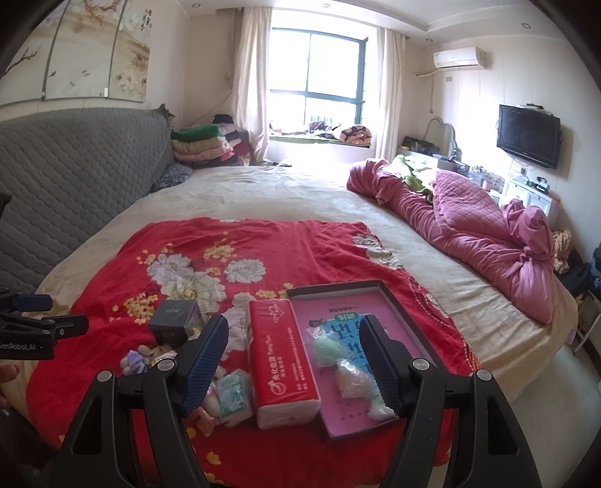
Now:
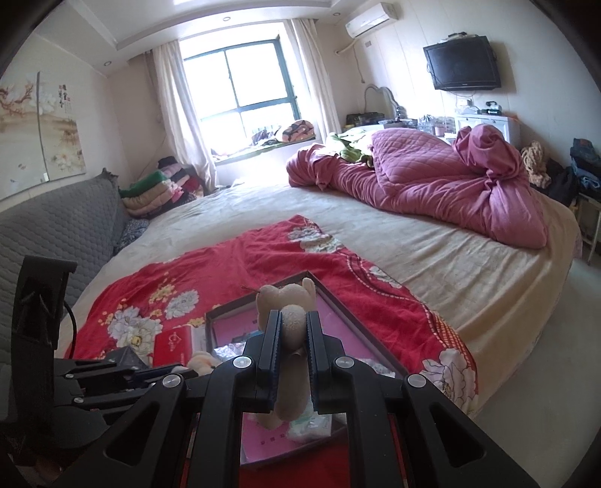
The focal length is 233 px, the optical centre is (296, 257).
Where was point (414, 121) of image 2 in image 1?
[466, 167]
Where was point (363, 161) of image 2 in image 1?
[423, 194]
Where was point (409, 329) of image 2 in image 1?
[451, 351]
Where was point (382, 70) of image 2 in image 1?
[453, 108]
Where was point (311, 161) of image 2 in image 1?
[378, 175]
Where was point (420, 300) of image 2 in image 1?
[460, 332]
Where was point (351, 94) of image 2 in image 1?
[416, 118]
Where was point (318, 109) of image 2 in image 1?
[382, 121]
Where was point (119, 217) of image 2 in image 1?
[165, 156]
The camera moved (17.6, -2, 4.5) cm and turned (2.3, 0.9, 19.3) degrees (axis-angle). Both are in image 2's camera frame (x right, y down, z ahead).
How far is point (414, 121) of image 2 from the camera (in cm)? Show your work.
Same point in image 1: (466, 167)
Lens distortion: too large to triangulate
Estimated depth ≈ 207.0 cm
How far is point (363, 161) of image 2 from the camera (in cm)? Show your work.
Same point in image 1: (423, 194)
Lens distortion: too large to triangulate
Estimated depth ≈ 97.5 cm
